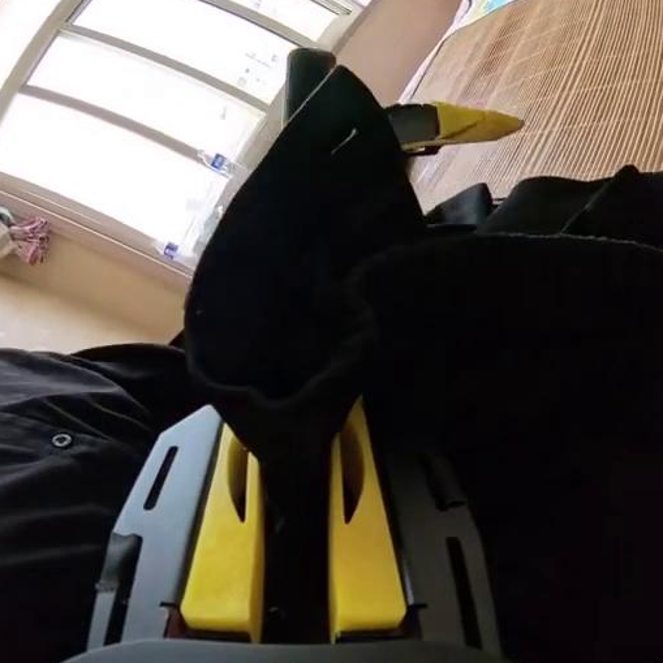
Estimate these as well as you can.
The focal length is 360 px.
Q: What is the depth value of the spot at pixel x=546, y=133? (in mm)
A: Depth: 424 mm.
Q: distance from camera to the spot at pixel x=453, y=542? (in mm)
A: That's 68 mm.
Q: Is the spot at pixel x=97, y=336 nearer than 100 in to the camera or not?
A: yes
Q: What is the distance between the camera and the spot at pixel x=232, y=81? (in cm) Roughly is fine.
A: Its depth is about 146 cm.
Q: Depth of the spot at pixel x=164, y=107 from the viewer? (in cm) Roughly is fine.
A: The camera is 140 cm from the spot at pixel x=164, y=107.
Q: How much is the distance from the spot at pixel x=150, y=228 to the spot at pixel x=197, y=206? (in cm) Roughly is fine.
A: Roughly 23 cm in a straight line.
